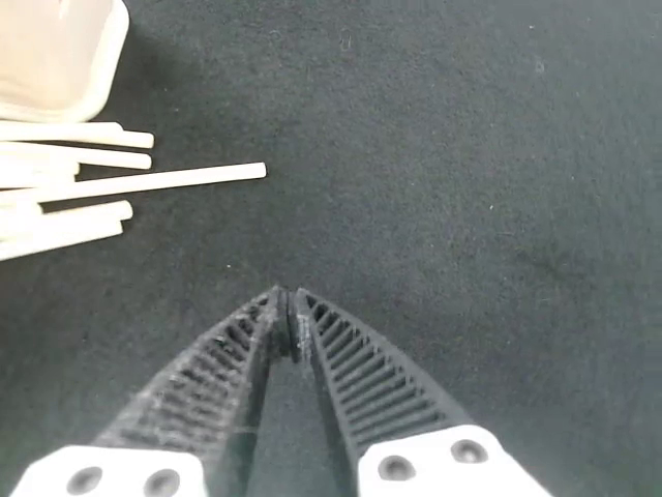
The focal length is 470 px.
For this image, is point (16, 414) less than 20 cm away from the camera? Return a boolean. True
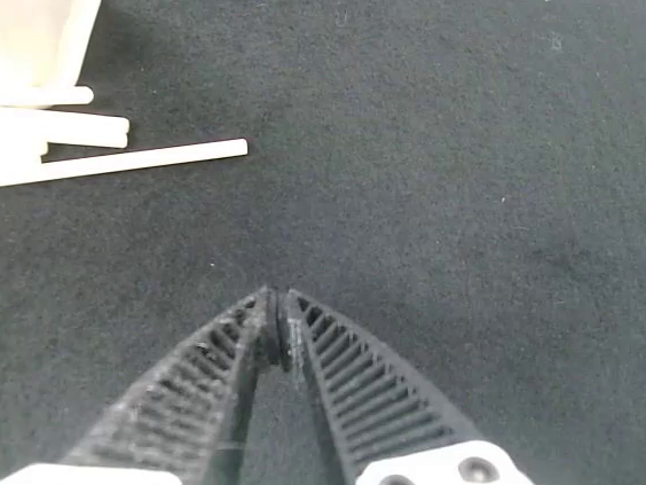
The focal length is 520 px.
For this image, is point (428, 100) less than 37 cm away from the camera? Return a boolean. True
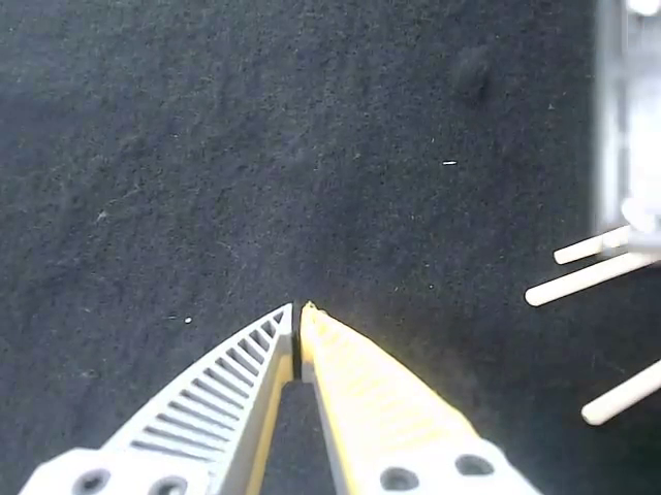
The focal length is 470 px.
For this image, is point (162, 23) less than 40 cm away from the camera? Return a boolean. True
